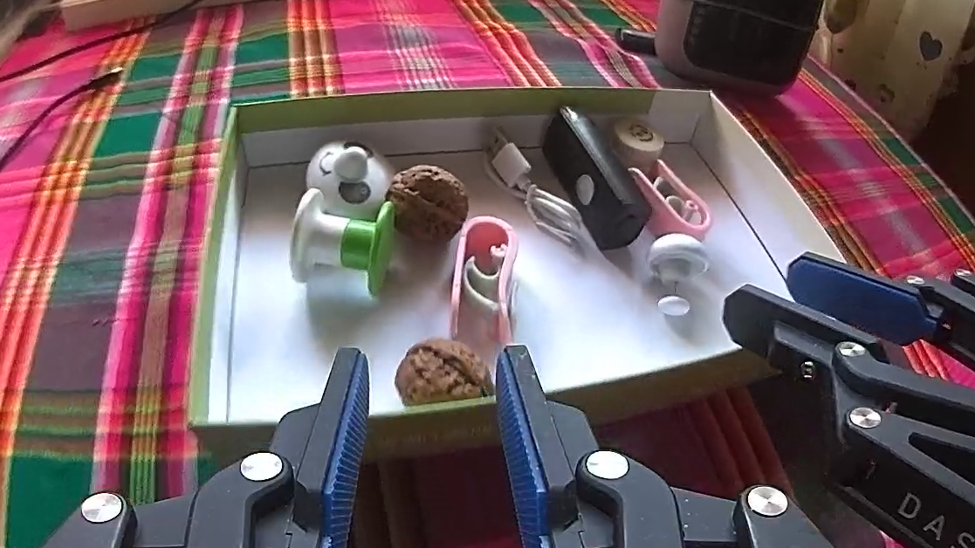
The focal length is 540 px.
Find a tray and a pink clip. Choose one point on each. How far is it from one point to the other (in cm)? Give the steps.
Tray: at (266, 335), depth ≈ 17.7 cm
Pink clip: at (484, 256), depth ≈ 19.4 cm
Difference across the image ≈ 8.1 cm
Depth difference = 19.4 - 17.7 = 1.7 cm
Distance = √(difference across the image² + depth difference²) = √(8.1² + 1.7²) = 8.3 cm
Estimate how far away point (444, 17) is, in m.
0.38
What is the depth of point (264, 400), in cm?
16.1
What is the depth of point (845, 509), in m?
0.13
